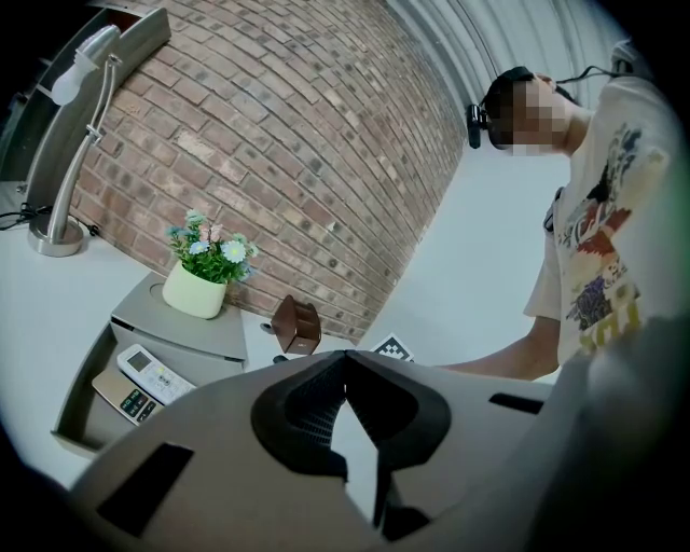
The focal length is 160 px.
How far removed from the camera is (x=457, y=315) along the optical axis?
2.112ft

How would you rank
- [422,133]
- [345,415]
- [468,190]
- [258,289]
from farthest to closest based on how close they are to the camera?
[468,190], [422,133], [258,289], [345,415]

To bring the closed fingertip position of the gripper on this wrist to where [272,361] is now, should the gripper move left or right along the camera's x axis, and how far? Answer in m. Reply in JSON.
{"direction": "left", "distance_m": 0.180}

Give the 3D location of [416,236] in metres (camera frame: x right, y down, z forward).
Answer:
(0.418, -0.202, 0.867)

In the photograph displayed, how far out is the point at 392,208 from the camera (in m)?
0.700

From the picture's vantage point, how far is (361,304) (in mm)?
790

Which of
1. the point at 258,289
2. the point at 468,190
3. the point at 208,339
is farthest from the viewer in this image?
the point at 468,190

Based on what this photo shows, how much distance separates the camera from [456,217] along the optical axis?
814mm

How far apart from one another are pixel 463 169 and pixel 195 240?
1451 mm

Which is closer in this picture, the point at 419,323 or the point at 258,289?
the point at 258,289

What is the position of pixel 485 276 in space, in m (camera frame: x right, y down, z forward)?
(0.667, 0.020, 0.620)

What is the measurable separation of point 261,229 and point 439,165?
1.033m

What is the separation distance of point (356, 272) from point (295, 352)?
0.402m

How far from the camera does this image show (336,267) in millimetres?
638

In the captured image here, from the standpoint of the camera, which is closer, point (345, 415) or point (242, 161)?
point (242, 161)

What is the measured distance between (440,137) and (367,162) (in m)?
0.663

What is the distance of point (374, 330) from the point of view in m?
0.867

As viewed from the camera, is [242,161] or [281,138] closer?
[242,161]

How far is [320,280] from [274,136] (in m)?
0.503

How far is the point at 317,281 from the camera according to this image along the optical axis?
0.611 metres

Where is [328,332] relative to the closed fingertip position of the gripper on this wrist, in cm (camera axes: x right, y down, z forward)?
(-7.6, 22.8, 61.9)

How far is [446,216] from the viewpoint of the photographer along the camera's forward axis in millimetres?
855

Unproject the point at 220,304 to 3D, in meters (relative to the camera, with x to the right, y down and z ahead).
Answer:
(-0.255, 0.068, 0.290)

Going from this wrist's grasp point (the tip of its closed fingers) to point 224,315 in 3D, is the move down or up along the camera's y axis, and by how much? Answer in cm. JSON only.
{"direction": "down", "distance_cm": 4.6}

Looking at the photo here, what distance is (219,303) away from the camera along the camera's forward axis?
11.23 inches

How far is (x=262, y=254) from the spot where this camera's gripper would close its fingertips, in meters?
0.452

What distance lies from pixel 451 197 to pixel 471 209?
0.166 meters
